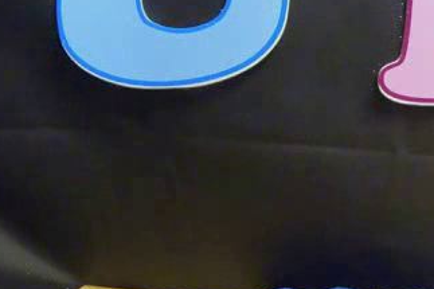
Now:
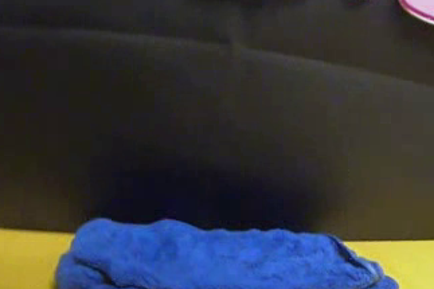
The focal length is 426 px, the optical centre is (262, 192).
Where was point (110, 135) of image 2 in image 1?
[301, 223]
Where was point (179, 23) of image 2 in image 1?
[356, 134]
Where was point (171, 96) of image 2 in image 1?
[351, 192]
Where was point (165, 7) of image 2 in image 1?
[345, 121]
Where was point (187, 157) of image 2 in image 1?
[362, 238]
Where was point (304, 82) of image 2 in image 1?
out of view
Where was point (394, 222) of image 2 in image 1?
out of view
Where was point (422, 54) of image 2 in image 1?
out of view
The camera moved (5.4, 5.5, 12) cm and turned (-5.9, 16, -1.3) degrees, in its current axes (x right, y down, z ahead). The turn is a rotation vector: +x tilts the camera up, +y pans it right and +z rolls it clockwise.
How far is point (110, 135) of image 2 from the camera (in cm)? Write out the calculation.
Match in image 1: (301, 223)
Lens distortion: too large to triangulate
Depth by eye ≈ 41.6 cm
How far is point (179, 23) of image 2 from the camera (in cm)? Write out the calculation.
Match in image 1: (356, 134)
Lens distortion: too large to triangulate
Depth by eye ≈ 37.1 cm
